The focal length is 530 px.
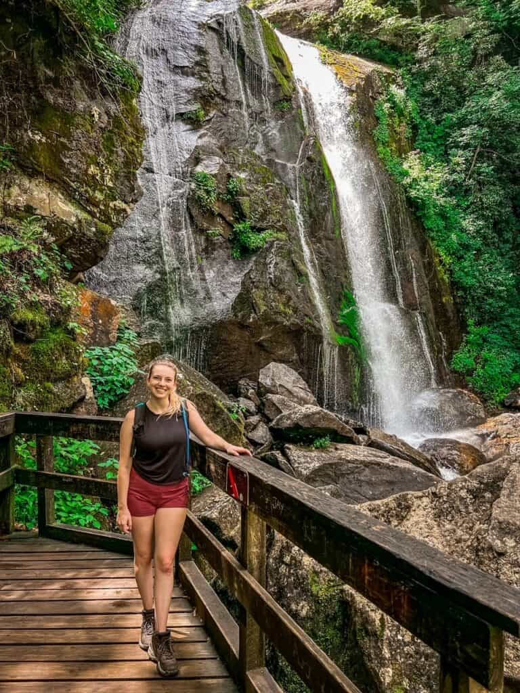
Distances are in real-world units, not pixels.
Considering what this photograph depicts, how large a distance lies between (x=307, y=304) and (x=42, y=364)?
7829 mm

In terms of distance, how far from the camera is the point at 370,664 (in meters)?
2.82

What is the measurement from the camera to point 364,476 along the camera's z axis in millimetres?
8484

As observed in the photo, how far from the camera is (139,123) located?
9.64 meters

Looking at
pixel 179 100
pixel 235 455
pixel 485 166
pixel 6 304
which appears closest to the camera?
pixel 235 455

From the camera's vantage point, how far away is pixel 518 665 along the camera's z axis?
8.29 ft

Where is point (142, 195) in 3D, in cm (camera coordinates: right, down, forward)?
(-241, -310, 1079)

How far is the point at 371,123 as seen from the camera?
752 inches

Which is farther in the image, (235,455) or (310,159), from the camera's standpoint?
(310,159)

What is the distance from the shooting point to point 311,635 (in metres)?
3.21

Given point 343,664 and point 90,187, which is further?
point 90,187

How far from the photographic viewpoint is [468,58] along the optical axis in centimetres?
2083

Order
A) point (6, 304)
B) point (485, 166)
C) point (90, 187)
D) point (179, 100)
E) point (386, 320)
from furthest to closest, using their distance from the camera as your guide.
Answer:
point (485, 166), point (386, 320), point (179, 100), point (90, 187), point (6, 304)

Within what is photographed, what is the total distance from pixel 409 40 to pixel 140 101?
14.6 metres

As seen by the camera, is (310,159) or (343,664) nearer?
(343,664)

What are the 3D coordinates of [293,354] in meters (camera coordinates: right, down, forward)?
(0.80, 0.19, 12.63)

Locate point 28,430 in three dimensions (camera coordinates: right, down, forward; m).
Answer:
(-1.93, 0.70, 4.39)

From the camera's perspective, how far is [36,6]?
24.7 feet

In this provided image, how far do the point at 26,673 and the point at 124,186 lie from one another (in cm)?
797

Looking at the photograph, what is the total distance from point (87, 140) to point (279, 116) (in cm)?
880

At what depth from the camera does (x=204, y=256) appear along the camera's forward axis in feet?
39.4

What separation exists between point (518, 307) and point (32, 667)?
1937 centimetres

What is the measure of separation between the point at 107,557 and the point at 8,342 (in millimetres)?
3086
